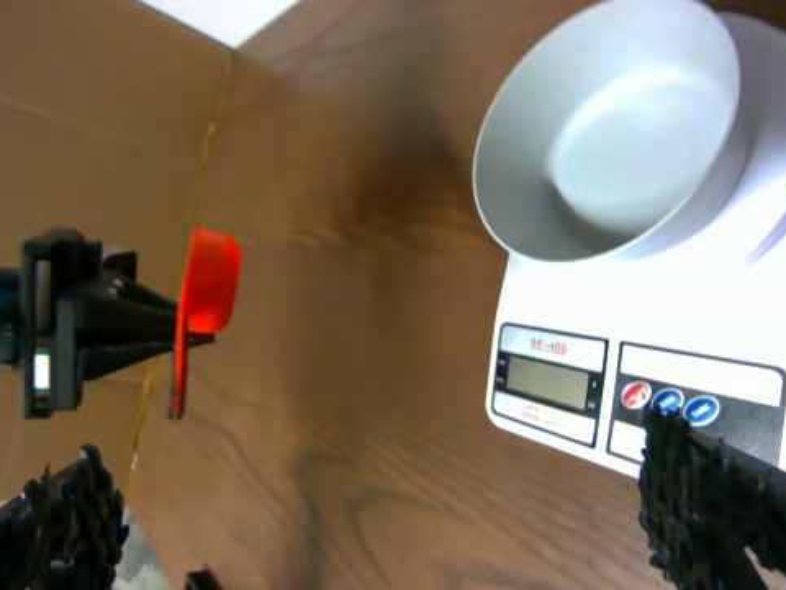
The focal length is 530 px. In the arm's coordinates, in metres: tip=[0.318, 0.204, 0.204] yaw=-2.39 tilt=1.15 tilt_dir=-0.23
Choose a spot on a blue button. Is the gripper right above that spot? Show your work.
Blue button: pixel (701, 408)
Spot straight below the gripper: (767, 518)
Gap right in the image ≈ -0.006 m
Gap up in the image ≈ 0.043 m
Image right, in the arm's axes = (cos(yaw), sin(yaw)) = (cos(-2.39), sin(-2.39)) = (-0.731, -0.683)
Image up, in the arm's axes = (-sin(yaw), cos(yaw)) = (0.683, -0.731)
Move = gap right × image right + gap up × image up = -0.006 × (-0.731, -0.683) + 0.043 × (0.683, -0.731) = (0.034, -0.027) m
New position = tip + move = (0.318, 0.204) + (0.034, -0.027) = (0.352, 0.177) m
Length of the move = √(0.034² + (-0.027)²) = 0.043 m
Lined up (within 0.02 m)? 0.043 ≥ 0.02, so no
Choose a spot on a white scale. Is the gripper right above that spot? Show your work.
White scale: pixel (683, 330)
Spot straight below the gripper: (767, 518)
Gap right in the image ≈ -0.004 m
Gap up in the image ≈ 0.078 m
Image right, in the arm's axes = (cos(yaw), sin(yaw)) = (cos(-2.39), sin(-2.39)) = (-0.731, -0.683)
Image up, in the arm's axes = (-sin(yaw), cos(yaw)) = (0.683, -0.731)
Move = gap right × image right + gap up × image up = -0.004 × (-0.731, -0.683) + 0.078 × (0.683, -0.731) = (0.056, -0.054) m
New position = tip + move = (0.318, 0.204) + (0.056, -0.054) = (0.374, 0.150) m
Length of the move = √(0.056² + (-0.054)²) = 0.078 m
Lined up (within 0.02 m)? 0.078 ≥ 0.02, so no
